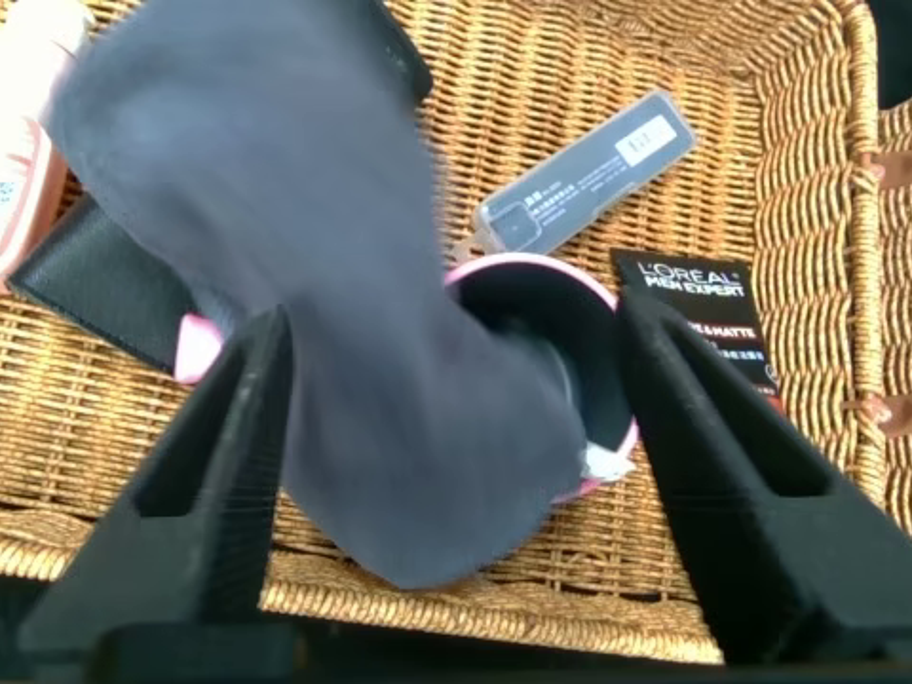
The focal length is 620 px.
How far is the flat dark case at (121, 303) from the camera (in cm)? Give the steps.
Real size ~ 5.7 cm
Endpoints: (46, 238), (175, 350)
Size in the image = sqrt((175 - 46)**2 + (350 - 238)**2) = 171 px
Distance = focal length * real size / size in the image = 620 * 5.7 / 171 = 20.7 cm
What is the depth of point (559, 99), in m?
0.31
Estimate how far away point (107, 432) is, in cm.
23.7
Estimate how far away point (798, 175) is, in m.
0.29
